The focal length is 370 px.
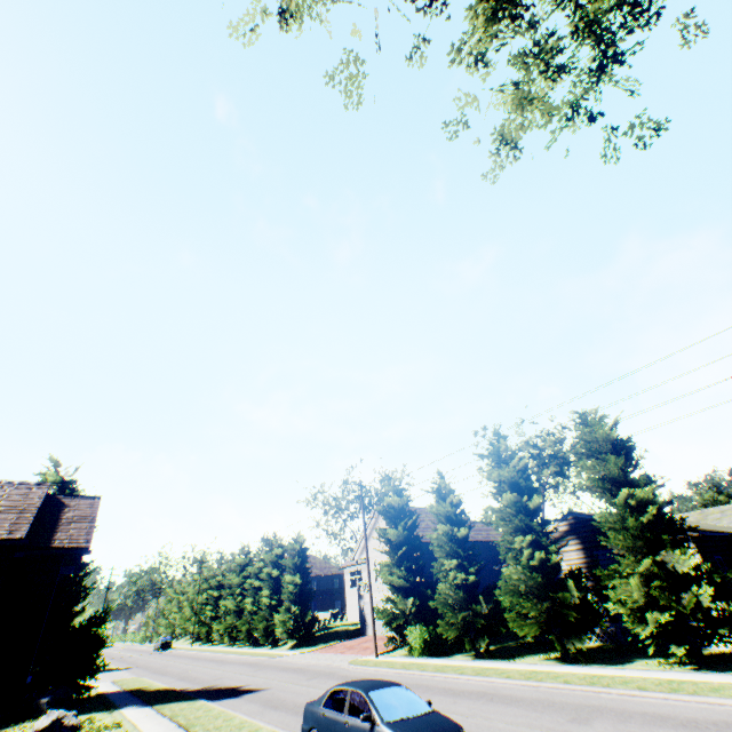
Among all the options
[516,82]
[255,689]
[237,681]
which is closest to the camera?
[516,82]

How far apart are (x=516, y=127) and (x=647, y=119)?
3.58m

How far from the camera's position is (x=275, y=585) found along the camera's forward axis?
143ft

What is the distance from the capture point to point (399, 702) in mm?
8812

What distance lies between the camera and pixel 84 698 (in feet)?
76.9

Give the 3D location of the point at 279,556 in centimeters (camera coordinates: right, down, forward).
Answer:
(-998, 2200, 4228)

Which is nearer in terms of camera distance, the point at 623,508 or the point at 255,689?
the point at 623,508

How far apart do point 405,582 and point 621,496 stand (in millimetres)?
15922

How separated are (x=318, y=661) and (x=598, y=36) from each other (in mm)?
36200

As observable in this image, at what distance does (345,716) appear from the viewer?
29.3 ft

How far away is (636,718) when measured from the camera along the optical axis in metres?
10.1

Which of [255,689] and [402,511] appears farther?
[402,511]

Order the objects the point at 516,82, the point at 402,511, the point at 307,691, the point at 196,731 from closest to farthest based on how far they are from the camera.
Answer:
1. the point at 516,82
2. the point at 196,731
3. the point at 307,691
4. the point at 402,511

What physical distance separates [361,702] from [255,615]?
41424 millimetres

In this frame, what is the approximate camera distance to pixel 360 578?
49.8 m

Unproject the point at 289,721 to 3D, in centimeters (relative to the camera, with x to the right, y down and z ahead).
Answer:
(-282, 1319, 1359)

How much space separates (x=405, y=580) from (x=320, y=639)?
55.8ft

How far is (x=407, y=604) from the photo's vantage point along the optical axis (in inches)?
992

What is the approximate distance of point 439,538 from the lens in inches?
955

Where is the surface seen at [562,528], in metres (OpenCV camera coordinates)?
(12.19, 10.13, 22.75)

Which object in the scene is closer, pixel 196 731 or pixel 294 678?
pixel 196 731

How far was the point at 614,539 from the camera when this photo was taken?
16234 mm

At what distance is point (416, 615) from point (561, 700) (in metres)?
14.5
